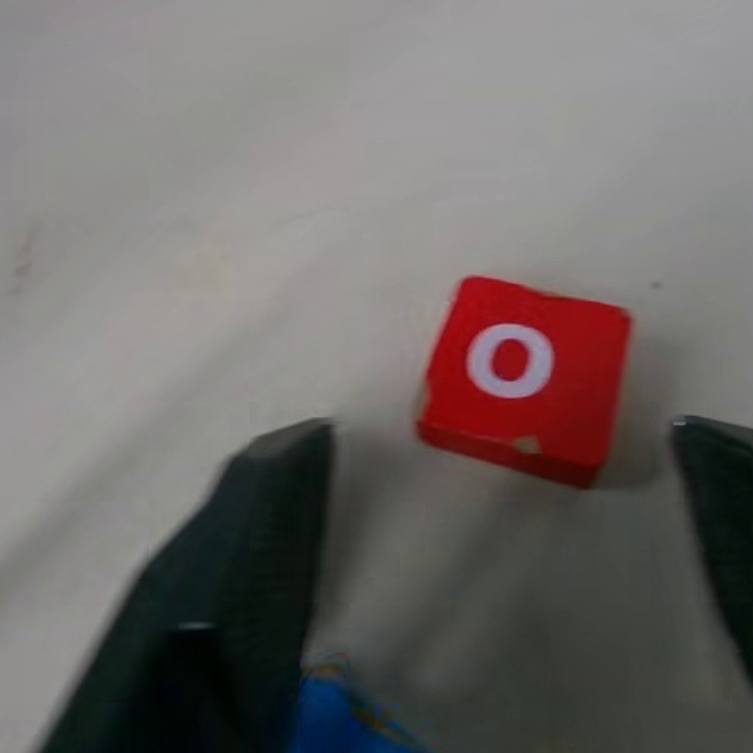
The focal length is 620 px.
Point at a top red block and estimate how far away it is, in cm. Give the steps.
Pixel: (524, 372)
Endpoints: (431, 359), (617, 400)
Size in the image = √((617 - 431)² + (400 - 359)²) = 190 px
Physical size ≈ 3.1 cm
Depth = focal length · physical size / size in the image = 620 · 3.1 / 190 = 10.1 cm
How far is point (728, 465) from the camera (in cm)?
8.3
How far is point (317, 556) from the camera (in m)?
0.097
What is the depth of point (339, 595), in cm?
9.9
